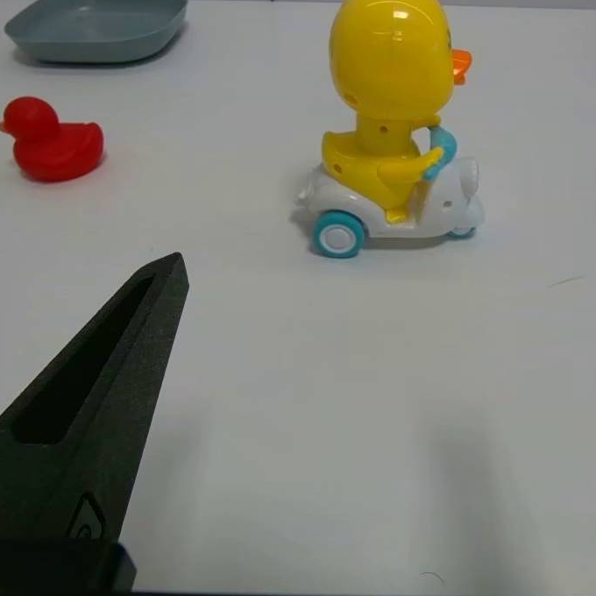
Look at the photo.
Before I pick it up, is the toy seen at column 58, row 148 wider than 2 cm? Reply YES or NO.
=> YES
